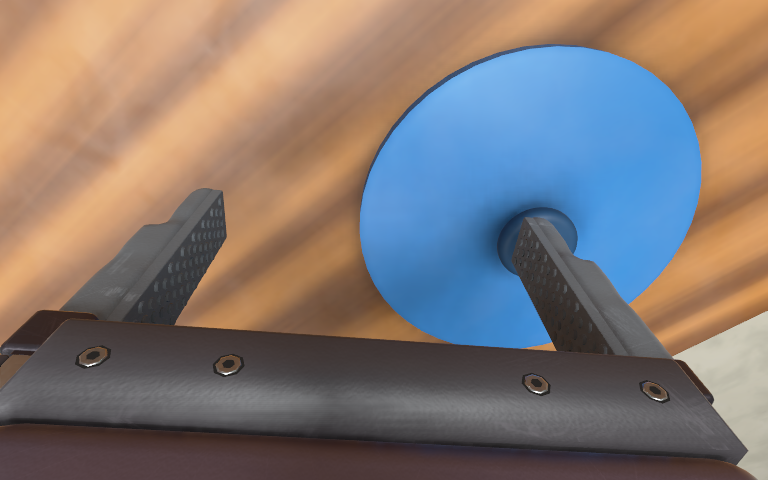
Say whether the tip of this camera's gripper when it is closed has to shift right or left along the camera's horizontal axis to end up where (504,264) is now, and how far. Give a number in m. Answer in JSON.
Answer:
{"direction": "right", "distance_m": 0.060}

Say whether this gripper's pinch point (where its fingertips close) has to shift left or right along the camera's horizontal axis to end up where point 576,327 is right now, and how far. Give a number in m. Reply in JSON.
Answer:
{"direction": "right", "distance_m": 0.056}

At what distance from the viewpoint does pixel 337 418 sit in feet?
0.20

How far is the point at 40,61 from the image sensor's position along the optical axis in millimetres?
176

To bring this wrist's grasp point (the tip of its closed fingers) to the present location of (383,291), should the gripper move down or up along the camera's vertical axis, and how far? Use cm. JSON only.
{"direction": "down", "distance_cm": 3.2}

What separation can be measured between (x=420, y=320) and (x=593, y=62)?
5.79 inches

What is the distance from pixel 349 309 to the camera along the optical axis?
24.6 centimetres

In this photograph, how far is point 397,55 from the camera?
0.18 metres

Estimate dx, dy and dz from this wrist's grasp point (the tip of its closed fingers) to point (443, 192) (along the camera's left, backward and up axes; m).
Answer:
(-0.031, -0.034, 0.017)

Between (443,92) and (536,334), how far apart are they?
147 mm

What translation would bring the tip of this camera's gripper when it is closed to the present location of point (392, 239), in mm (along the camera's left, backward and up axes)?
(-8, -47, -5)

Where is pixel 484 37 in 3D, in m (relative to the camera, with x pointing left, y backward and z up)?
(-0.041, -0.175, 0.082)

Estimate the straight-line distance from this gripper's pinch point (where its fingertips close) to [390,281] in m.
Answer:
0.07

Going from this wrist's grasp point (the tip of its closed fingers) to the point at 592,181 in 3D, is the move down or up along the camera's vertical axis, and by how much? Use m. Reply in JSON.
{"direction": "up", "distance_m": 0.022}

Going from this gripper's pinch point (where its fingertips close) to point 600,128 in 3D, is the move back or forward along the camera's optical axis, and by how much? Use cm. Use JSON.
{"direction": "forward", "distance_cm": 2.1}

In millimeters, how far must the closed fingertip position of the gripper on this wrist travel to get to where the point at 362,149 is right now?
50

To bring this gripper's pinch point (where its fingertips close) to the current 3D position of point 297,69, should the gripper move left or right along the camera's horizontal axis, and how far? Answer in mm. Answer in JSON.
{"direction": "left", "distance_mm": 32}

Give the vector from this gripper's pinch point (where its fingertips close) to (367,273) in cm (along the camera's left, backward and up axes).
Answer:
(0.5, -7.0, -2.3)

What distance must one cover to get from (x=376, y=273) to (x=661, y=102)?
14.7 cm

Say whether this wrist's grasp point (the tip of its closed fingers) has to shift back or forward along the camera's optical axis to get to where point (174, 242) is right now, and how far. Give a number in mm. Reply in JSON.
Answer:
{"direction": "back", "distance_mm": 42}
